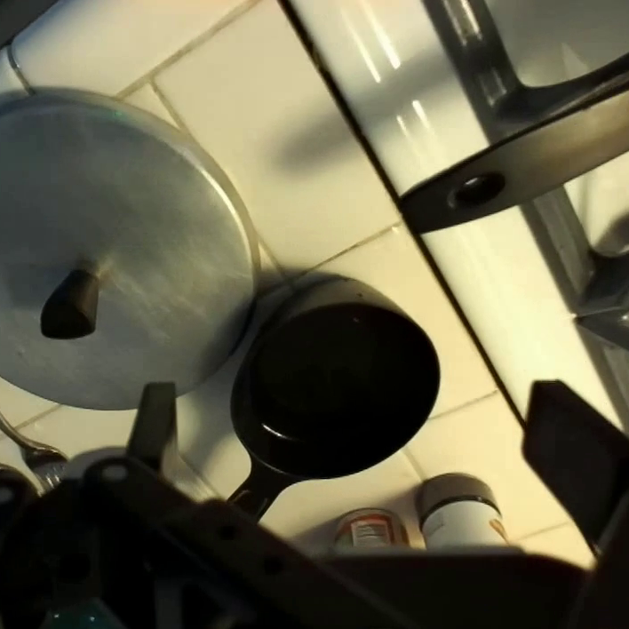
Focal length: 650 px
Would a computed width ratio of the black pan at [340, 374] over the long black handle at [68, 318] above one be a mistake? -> No
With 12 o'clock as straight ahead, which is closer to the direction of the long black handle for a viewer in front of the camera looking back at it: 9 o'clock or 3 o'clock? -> 3 o'clock
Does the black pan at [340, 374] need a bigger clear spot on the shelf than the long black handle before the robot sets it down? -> Yes
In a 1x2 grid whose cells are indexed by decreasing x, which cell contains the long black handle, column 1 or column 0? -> Column 1
